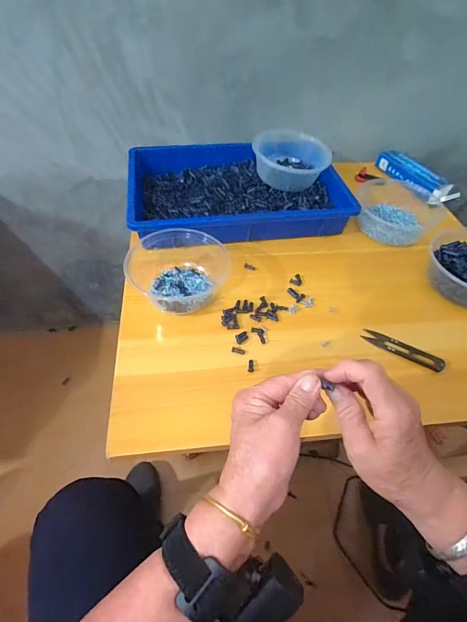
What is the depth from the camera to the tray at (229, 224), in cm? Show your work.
Edges: (127, 195), (354, 196)
Physical span across the line of sight ≈ 41.2 cm
Apparent span = sqrt((354 - 127)^2 + (196 - 195)^2) = 227 px
Focal length ≈ 350 px
Depth = focal length * physical span / apparent span = 350 * 41.2 / 227 = 63.5 cm
